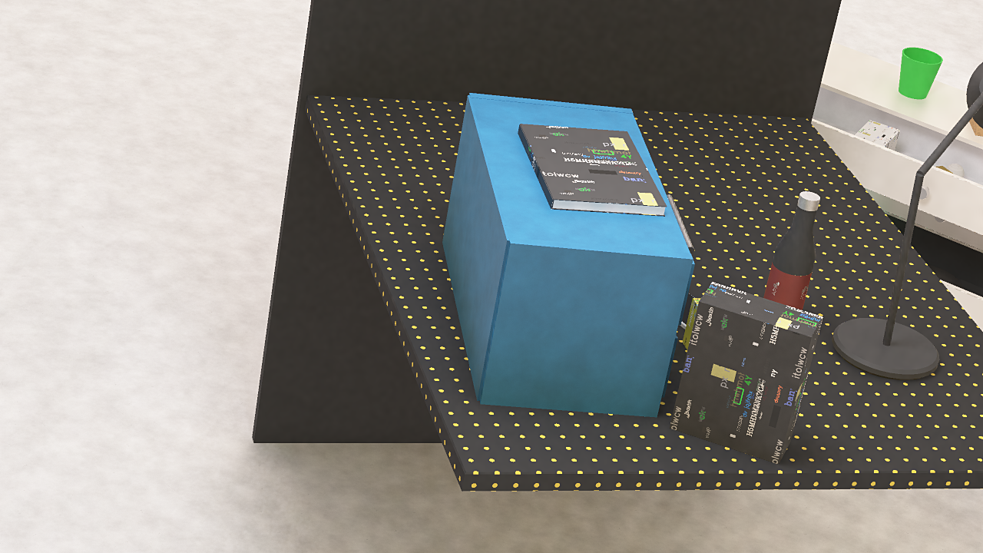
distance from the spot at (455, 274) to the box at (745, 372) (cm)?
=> 52
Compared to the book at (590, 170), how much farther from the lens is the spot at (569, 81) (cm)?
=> 83
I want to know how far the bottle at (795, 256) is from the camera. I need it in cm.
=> 341
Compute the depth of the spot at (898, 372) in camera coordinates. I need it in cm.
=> 343
